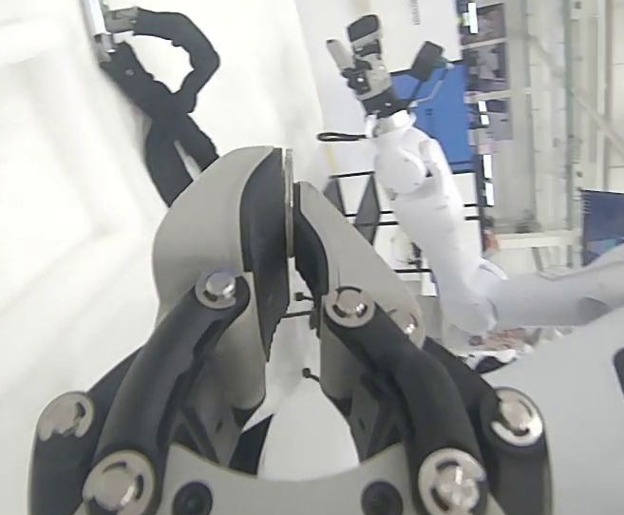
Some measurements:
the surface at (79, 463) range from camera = 7 centimeters.
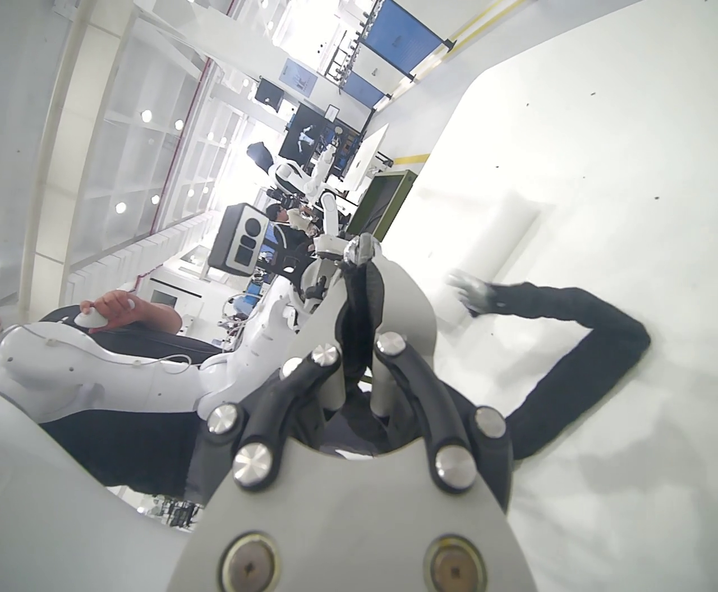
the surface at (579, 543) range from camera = 15 centimeters.
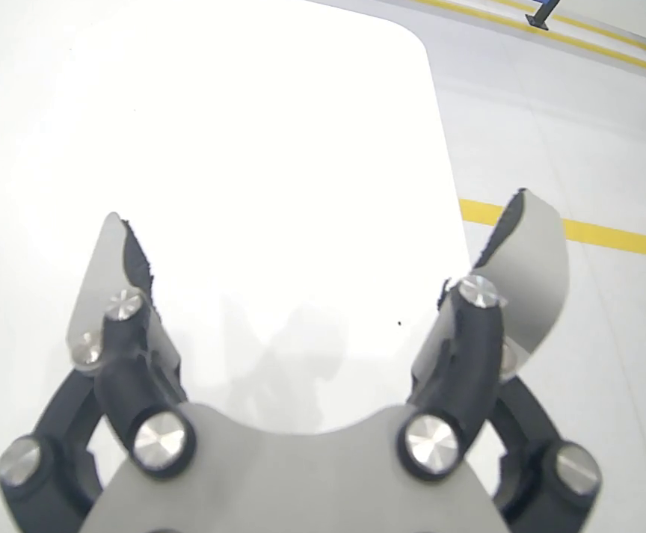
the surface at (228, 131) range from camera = 27 centimeters.
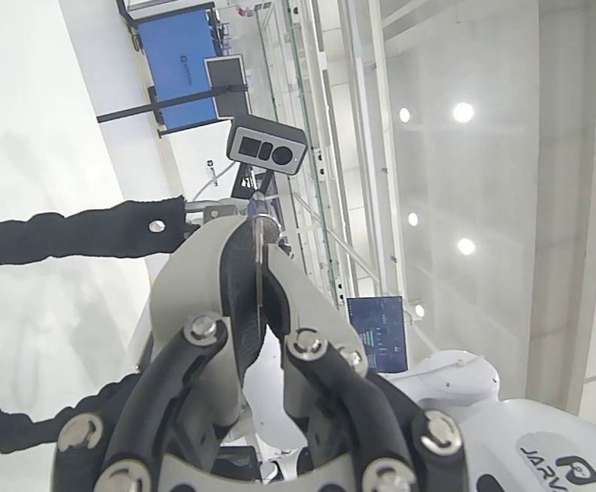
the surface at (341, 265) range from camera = 627 centimeters.
